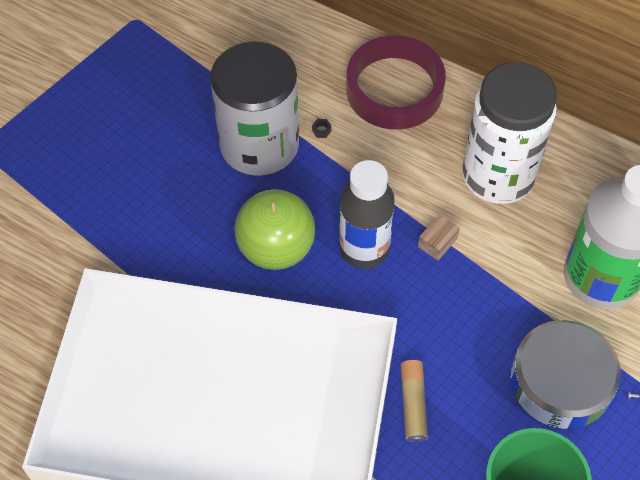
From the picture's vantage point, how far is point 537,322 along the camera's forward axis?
0.992 m

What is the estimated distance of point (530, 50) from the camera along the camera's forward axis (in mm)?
1501

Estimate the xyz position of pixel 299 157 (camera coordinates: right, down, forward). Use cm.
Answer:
(-1.9, -7.7, 107.5)

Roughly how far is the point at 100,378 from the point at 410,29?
812 mm

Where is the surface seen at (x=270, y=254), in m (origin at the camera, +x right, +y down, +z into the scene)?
(-0.042, 0.012, 0.974)

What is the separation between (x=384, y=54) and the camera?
112.7cm

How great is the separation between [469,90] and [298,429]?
0.380 metres

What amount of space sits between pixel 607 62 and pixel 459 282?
0.556 meters

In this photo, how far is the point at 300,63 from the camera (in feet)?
3.709

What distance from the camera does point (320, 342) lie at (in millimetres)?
980

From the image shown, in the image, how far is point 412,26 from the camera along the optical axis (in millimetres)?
1590

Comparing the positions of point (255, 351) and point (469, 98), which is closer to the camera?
point (255, 351)

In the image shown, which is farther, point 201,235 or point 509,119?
point 201,235

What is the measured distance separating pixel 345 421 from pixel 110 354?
0.206 meters

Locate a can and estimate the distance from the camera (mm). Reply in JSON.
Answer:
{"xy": [565, 374], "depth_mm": 931}

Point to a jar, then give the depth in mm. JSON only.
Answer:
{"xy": [509, 132], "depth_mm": 954}

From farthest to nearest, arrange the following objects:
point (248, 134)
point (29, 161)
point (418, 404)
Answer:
point (29, 161) > point (248, 134) > point (418, 404)

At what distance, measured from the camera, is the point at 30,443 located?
901 millimetres

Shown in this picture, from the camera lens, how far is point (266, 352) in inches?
38.43
